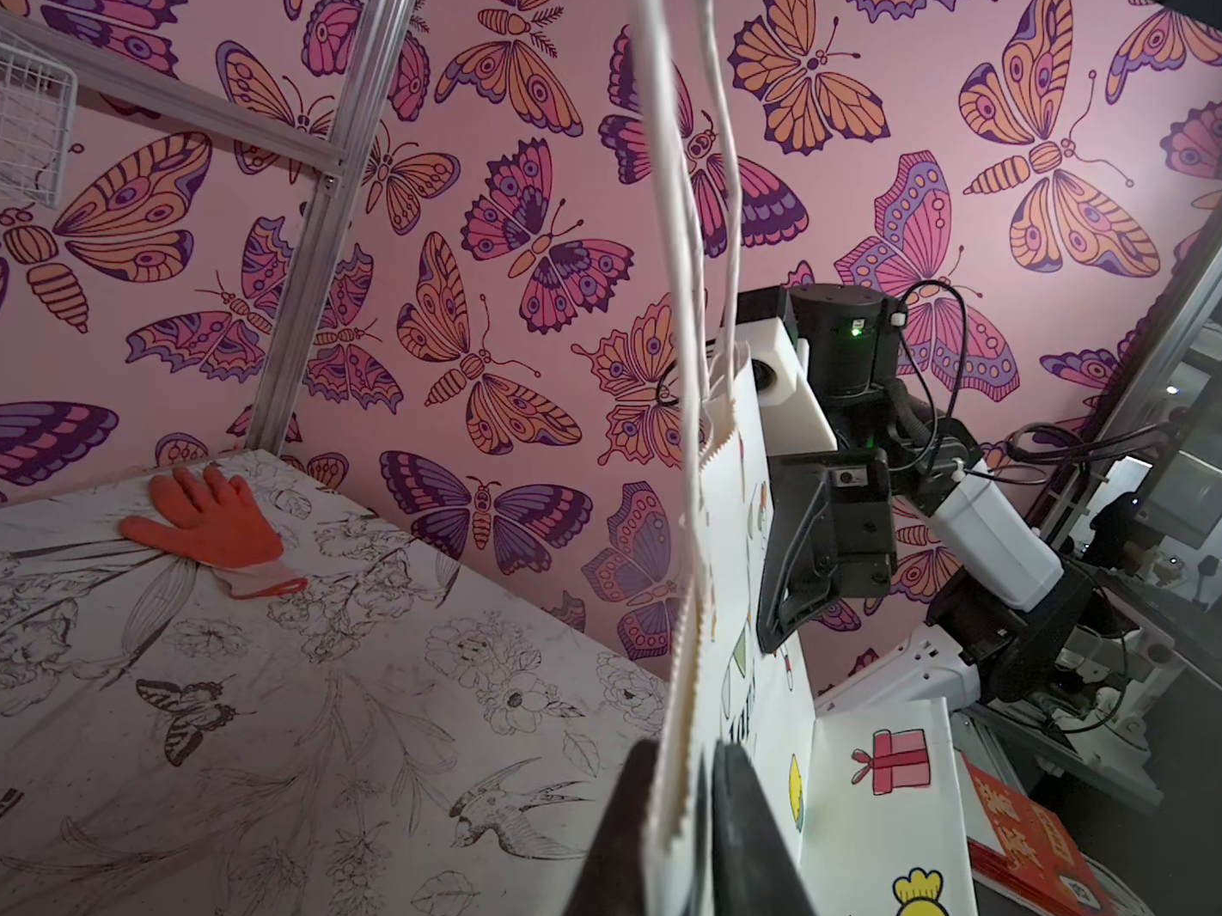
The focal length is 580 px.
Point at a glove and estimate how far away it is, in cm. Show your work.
Position in the image: (217, 530)
Endpoints: (149, 488), (286, 565)
Apparent size = √((286 − 149)² + (565 − 488)²) = 157 px
Physical size ≈ 17.4 cm
Depth = focal length × physical size / apparent size = 580 × 17.4 / 157 = 64.3 cm
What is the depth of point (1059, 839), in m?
0.807
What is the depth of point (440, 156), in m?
0.744
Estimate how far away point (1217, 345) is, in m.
0.620
